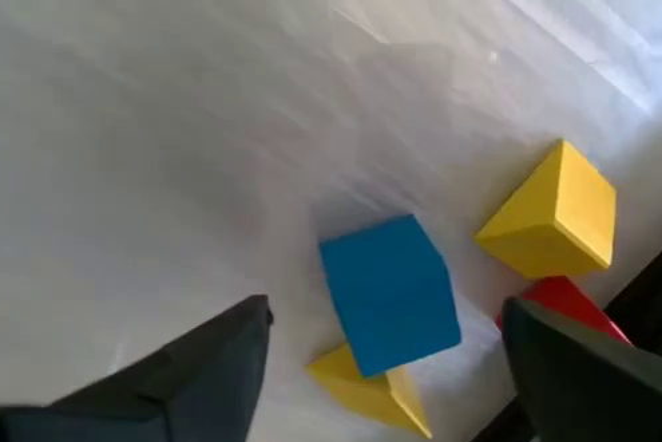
After a quarter turn clockwise, is the blue block near column 389, row 291 above or below the larger yellow block near column 553, row 213? -> above
For someone looking through this camera's viewfinder, is the larger yellow block near column 553, row 213 on their left or right? -> right
